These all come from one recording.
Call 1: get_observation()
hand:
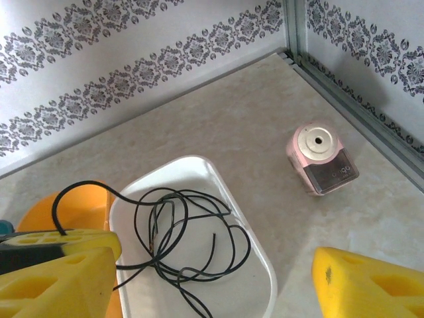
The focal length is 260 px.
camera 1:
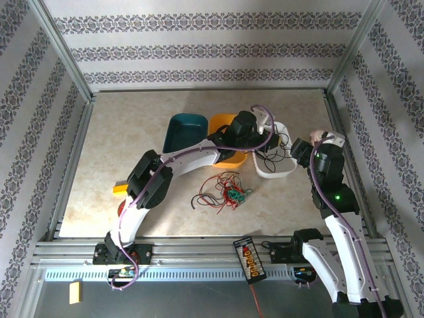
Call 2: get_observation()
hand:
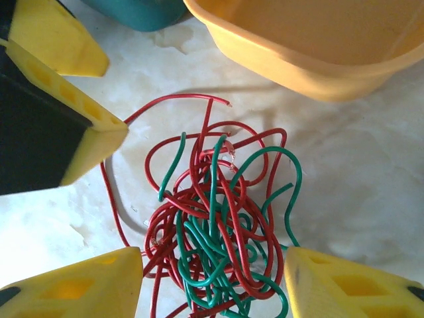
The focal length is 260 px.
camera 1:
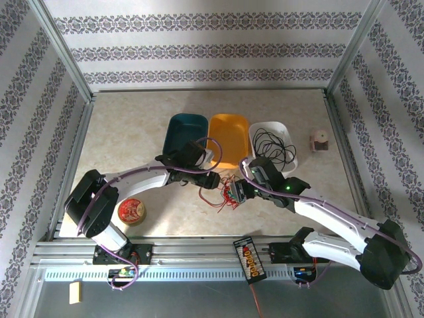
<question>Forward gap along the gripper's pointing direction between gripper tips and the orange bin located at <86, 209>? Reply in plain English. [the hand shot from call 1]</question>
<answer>Roughly 30.5 centimeters.</answer>
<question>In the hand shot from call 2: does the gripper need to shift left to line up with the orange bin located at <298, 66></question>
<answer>no</answer>
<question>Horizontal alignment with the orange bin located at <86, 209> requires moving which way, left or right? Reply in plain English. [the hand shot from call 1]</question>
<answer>Left, no doubt.</answer>
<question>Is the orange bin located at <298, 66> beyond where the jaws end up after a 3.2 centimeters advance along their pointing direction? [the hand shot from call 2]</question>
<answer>yes</answer>
